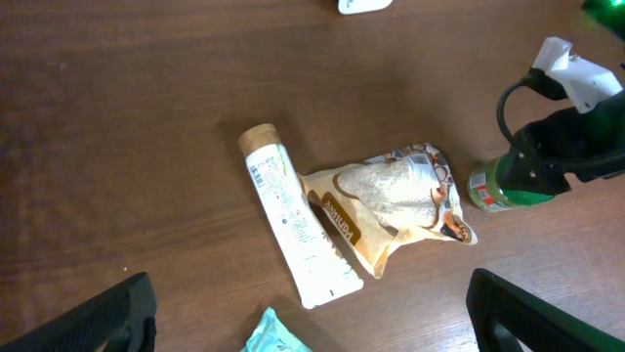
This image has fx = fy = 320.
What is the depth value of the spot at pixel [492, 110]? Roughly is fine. approximately 19 inches
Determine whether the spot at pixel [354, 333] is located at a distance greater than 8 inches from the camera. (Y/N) Y
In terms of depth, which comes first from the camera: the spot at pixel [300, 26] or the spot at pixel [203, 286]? the spot at pixel [203, 286]
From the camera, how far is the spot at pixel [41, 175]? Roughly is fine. approximately 14 inches
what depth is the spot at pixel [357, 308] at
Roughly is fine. approximately 15 inches
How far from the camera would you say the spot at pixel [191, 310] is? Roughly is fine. approximately 14 inches
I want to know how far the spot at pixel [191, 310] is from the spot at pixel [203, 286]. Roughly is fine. approximately 1 inch
